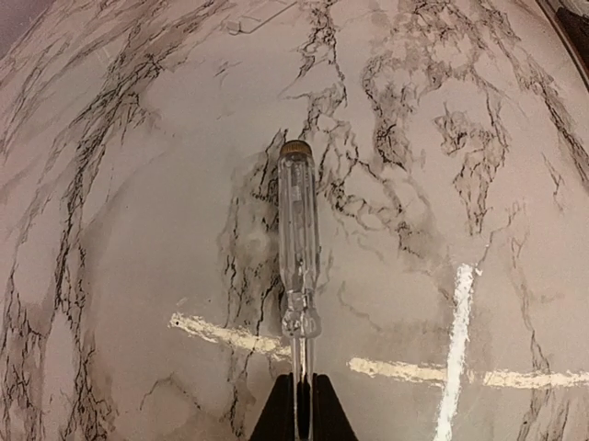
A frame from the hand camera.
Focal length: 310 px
range to the point at <228, 43> ... 18.1 centimetres.
the point at <60, 177> z distance from camera ... 15.2 centimetres.
estimated 3D distance, the point at <228, 43> to the point at <254, 368> ... 19.4 centimetres.
distant one of the point at <296, 396>, the point at <155, 73> ... The point at <155, 73>.
the point at <173, 426> z distance from camera ... 10.0 centimetres.
the point at <103, 131> camera distance ... 16.1 centimetres.
camera range to the point at <254, 368> ... 10.7 centimetres.
